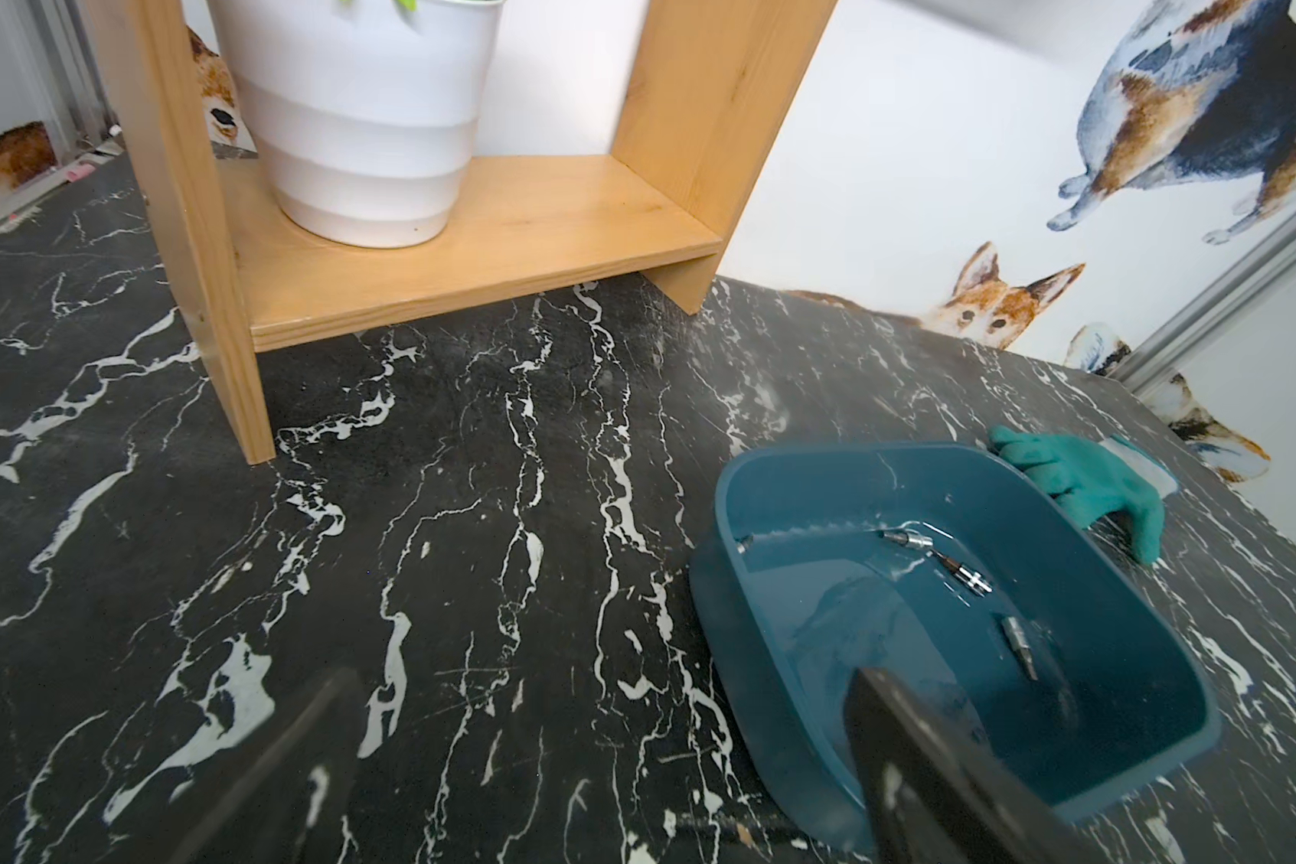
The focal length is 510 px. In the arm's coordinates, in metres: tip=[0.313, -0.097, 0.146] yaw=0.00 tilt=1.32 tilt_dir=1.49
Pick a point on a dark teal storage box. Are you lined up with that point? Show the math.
Dark teal storage box: pixel (826, 601)
Going straight down, the gripper lands at: (497, 848)
Offset right in the picture ≈ 0.170 m
Offset up in the picture ≈ 0.110 m
Picture right, in the arm's axes = (cos(yaw), sin(yaw)) = (cos(0.00), sin(0.00)) = (1.000, 0.000)
Picture up, in the arm's axes = (-sin(yaw), cos(yaw)) = (0.000, 1.000)
Move = offset right × picture right + offset up × picture up = 0.170 × (1.000, 0.000) + 0.110 × (0.000, 1.000) = (0.170, 0.110) m
Target = tip + move = (0.313, -0.097) + (0.170, 0.110) = (0.483, 0.013) m
Length of the move = √(0.170² + 0.110²) = 0.202 m
Lined up (within 0.02 m)? 0.202 ≥ 0.02, so no
